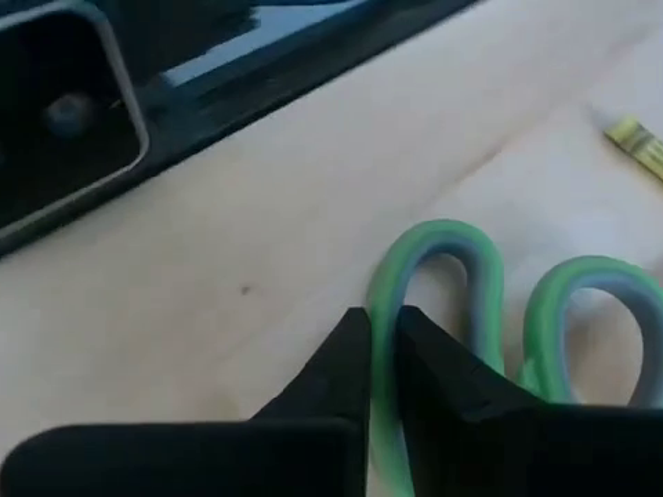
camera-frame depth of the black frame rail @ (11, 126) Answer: The z-distance from the camera to the black frame rail @ (11, 126) is 80mm.
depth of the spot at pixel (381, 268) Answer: The z-distance from the camera to the spot at pixel (381, 268) is 106mm.
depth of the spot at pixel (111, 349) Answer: The z-distance from the camera to the spot at pixel (111, 349) is 90mm.
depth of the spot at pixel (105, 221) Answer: The z-distance from the camera to the spot at pixel (105, 221) is 99mm.
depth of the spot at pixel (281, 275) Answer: The z-distance from the camera to the spot at pixel (281, 275) is 102mm.
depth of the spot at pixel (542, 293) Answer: The z-distance from the camera to the spot at pixel (542, 293) is 105mm.
